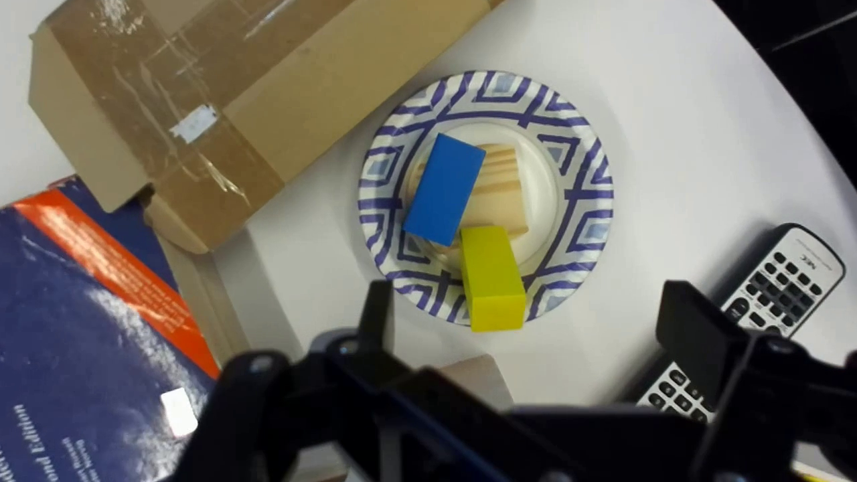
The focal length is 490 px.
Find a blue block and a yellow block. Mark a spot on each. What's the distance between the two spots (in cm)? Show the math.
Blue block: at (445, 189), depth ≈ 28.0 cm
Yellow block: at (493, 268), depth ≈ 27.6 cm
Gap across the image ≈ 5.2 cm
Depth gap = 28.0 − 27.6 = 0.4 cm
Straight-line distance = √(gap across the image² + depth gap²) = √(5.2² + 0.4²) = 5.2 cm
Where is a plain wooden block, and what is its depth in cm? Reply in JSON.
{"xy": [500, 193], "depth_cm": 31.0}
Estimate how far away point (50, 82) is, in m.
0.244
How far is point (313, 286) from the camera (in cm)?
32.3
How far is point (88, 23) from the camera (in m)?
0.240
